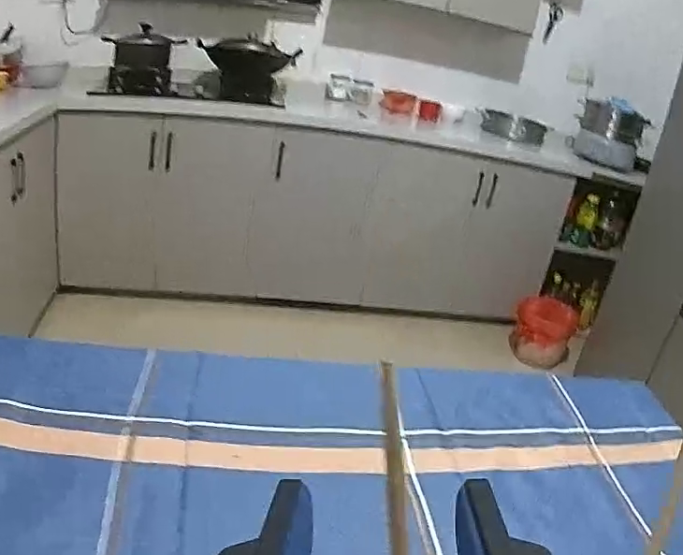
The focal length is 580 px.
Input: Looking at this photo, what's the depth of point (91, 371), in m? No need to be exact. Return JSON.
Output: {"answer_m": 0.46}
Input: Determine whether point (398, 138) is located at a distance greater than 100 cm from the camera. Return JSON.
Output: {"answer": true}
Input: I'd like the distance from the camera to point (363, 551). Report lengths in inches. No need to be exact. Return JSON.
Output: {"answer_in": 13}
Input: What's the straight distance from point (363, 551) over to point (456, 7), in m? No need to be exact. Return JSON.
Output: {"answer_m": 2.18}
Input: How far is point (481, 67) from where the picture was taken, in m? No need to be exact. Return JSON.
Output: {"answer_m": 2.45}
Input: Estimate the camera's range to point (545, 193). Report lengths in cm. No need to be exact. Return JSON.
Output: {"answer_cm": 218}
